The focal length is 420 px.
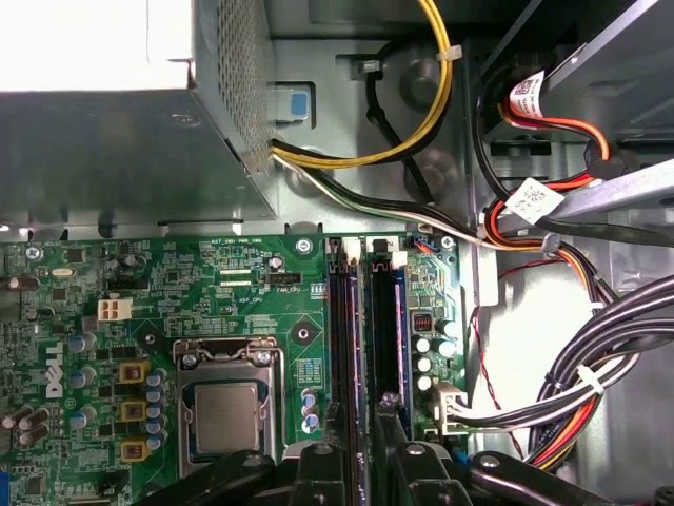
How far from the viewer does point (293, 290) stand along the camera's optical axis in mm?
209

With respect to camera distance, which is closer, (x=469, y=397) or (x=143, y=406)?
(x=143, y=406)

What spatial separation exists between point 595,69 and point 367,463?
0.19 metres

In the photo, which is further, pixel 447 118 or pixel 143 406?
pixel 447 118

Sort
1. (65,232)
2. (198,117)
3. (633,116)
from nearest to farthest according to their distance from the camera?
(198,117)
(633,116)
(65,232)

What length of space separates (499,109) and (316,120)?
0.09 meters

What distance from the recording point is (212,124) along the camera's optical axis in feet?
0.28

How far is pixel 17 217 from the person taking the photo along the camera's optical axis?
0.611 ft

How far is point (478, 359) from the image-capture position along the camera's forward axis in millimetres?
221

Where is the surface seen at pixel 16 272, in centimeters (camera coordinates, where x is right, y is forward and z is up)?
(-15.7, 20.3, -0.7)

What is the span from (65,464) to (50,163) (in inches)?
6.42

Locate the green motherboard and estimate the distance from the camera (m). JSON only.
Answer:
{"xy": [159, 286], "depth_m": 0.206}

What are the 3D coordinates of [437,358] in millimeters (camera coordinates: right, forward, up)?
(50, 203, -49)

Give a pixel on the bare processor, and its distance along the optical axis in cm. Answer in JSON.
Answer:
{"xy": [226, 416], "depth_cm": 19.8}

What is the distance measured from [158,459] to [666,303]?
0.23 meters

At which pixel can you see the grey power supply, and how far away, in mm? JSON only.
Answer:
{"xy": [106, 148], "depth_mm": 97}

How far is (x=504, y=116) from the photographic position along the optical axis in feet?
0.57

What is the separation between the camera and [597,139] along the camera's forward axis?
0.14 metres

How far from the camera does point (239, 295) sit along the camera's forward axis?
0.21m

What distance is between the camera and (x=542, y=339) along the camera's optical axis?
227 mm
